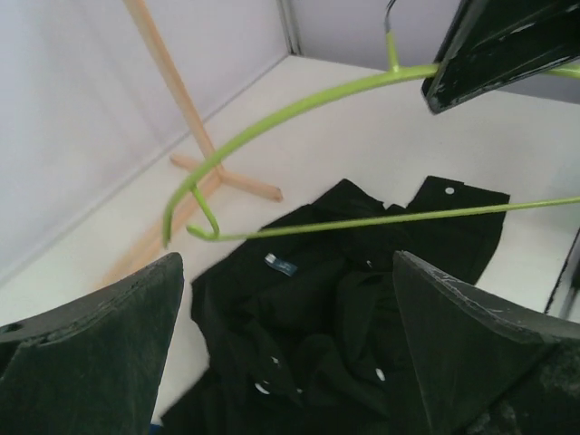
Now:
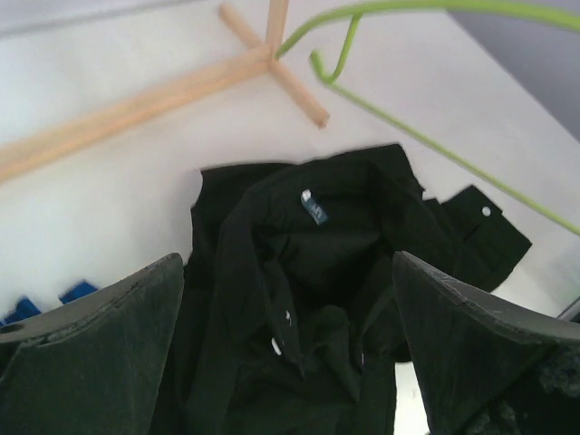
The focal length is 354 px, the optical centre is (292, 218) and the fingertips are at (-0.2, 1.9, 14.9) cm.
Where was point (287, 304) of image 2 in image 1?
[272, 351]
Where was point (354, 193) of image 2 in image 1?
[313, 237]
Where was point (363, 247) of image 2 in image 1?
[332, 276]
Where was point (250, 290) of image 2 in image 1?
[231, 353]
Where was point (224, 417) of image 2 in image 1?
out of view
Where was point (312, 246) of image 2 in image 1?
[283, 295]
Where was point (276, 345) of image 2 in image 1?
[262, 388]
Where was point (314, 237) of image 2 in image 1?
[283, 288]
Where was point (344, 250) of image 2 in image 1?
[316, 285]
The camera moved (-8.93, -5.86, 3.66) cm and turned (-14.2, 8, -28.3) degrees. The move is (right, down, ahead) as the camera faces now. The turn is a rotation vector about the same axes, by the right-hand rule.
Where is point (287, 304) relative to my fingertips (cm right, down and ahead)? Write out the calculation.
Match in image 1: (272, 351)
Lens distortion: small
Without the rotation = (272, 351) rotated by (14.2, -8, 28.3) degrees = (187, 227)
Disparity in x = 187 − 287 = -100 px
Pixels from centre = 187 − 292 = -105 px
Depth = (focal length × move right − pixels from centre × move ahead) ÷ disparity = (354 × (-8.93) − (-105) × 3.66) ÷ (-100) = (-3161.22 − (-384.3)) ÷ (-100) = -2776.92 ÷ (-100) = 27.8 cm
Right of the camera = (x − centre x) × depth ÷ focal length = (287 − 292) × 27.8 ÷ 354 = -0.4 cm
Down from the camera = (y − centre y) × depth ÷ focal length = (304 − 218) × 27.8 ÷ 354 = 6.8 cm
From the fingertips = (right, down, depth) − fingertips = (-0.4, 6.8, 27.8) − (-0.2, 1.9, 14.9) = (-0.2, 4.9, 12.9) cm
Would closing now pinch that exact spot? no
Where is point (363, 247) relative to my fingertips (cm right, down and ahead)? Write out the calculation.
Match in image 1: (332, 276)
Lens distortion: small
Without the rotation = (332, 276) rotated by (14.2, -8, 28.3) degrees = (273, 191)
Disparity in x = 273 − 363 = -90 px
Pixels from centre = 273 − 292 = -19 px
Depth = (focal length × move right − pixels from centre × move ahead) ÷ disparity = (354 × (-8.93) − (-19) × 3.66) ÷ (-90) = (-3161.22 − (-69.54)) ÷ (-90) = -3091.68 ÷ (-90) = 34.4 cm
Right of the camera = (x − centre x) × depth ÷ focal length = (363 − 292) × 34.4 ÷ 354 = 6.9 cm
Down from the camera = (y − centre y) × depth ÷ focal length = (247 − 218) × 34.4 ÷ 354 = 2.8 cm
From the fingertips = (right, down, depth) − fingertips = (6.9, 2.8, 34.4) − (-0.2, 1.9, 14.9) = (7.1, 0.9, 19.5) cm
Would closing now pinch that exact spot? no
